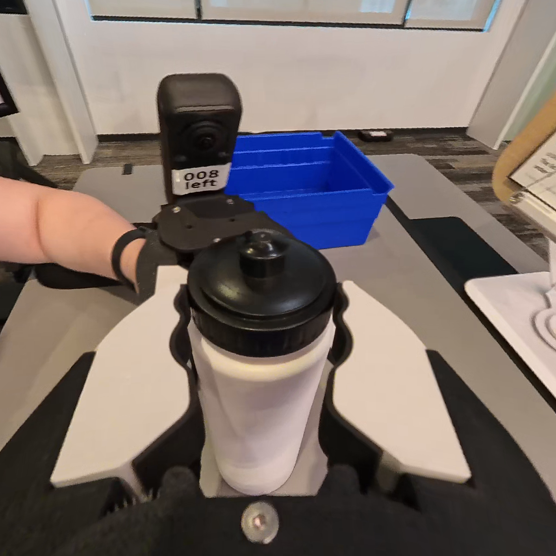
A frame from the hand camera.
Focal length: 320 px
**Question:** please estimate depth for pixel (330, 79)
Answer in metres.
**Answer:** 2.724 m

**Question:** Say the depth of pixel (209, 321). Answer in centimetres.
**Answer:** 12.2 cm

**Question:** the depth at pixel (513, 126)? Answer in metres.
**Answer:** 3.105 m

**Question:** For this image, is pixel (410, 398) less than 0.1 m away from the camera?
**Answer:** Yes

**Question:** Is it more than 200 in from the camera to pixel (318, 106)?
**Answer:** No

